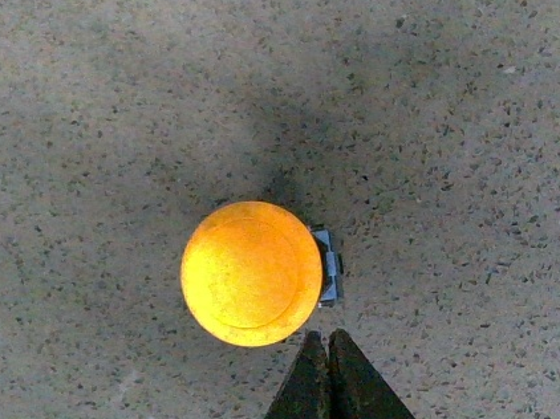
> If you measured from the camera, would point (4, 386) or point (458, 222) be closer?
point (458, 222)
> Next: point (522, 288) or point (189, 40), which is closer to the camera?
point (522, 288)
> Tell me how far into the scene point (216, 317) sits, measured from the camera. Round it. Write numbers in words.
five inches
